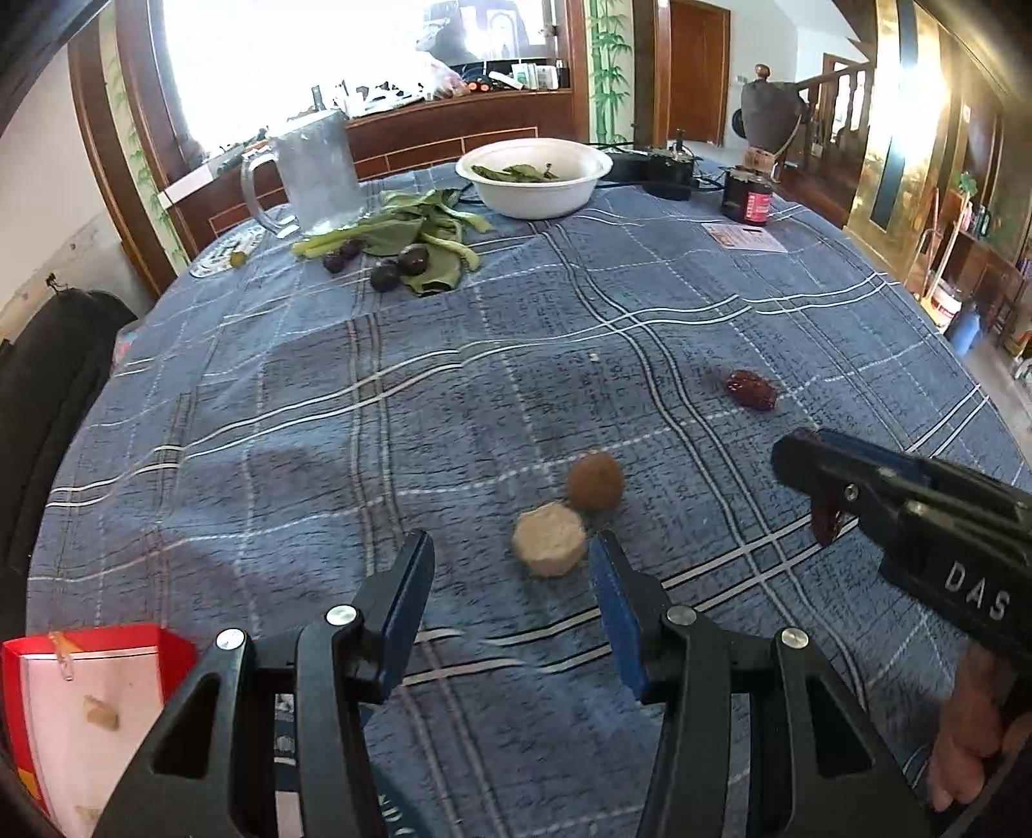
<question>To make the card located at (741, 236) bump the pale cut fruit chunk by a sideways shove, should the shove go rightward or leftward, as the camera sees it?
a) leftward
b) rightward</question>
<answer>a</answer>
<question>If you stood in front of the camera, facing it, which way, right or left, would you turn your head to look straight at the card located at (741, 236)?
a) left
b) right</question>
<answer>a</answer>
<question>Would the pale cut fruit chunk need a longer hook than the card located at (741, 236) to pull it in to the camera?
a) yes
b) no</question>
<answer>b</answer>
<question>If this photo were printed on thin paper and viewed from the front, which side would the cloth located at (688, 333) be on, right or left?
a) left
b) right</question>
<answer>b</answer>
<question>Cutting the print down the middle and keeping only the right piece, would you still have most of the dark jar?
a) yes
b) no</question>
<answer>a</answer>
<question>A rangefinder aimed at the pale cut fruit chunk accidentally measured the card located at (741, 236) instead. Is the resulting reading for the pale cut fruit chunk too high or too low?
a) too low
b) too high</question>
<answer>b</answer>
